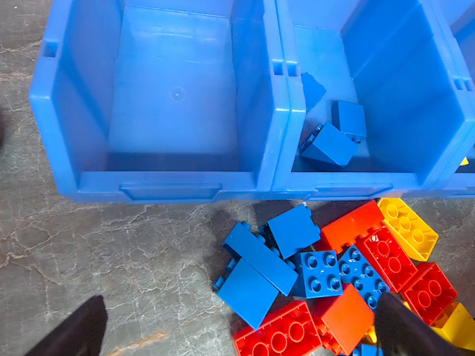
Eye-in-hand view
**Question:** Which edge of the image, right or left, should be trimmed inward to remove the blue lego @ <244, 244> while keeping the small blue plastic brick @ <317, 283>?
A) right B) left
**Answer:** B)

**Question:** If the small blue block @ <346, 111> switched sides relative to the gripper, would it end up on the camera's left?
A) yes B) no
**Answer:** A)

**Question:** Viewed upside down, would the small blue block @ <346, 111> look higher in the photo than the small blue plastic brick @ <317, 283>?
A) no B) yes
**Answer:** A)

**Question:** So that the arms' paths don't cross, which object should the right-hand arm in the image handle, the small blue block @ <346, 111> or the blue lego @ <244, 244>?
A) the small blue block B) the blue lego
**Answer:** A)

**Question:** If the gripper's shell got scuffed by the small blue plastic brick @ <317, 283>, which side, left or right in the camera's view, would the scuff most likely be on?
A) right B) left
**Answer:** A)

